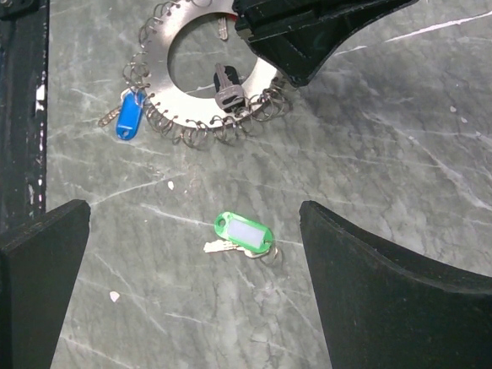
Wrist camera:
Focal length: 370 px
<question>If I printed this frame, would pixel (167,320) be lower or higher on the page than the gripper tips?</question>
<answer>Lower</answer>
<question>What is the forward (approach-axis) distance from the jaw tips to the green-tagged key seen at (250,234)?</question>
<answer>6.1 centimetres</answer>
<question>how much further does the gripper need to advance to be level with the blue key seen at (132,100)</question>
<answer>19.1 centimetres</answer>
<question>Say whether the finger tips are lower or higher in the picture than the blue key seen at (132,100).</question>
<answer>Lower</answer>
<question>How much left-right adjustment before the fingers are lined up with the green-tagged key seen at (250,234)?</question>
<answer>Right: 4.0 centimetres</answer>
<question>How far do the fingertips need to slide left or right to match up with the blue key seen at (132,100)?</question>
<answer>Left: 6.5 centimetres</answer>
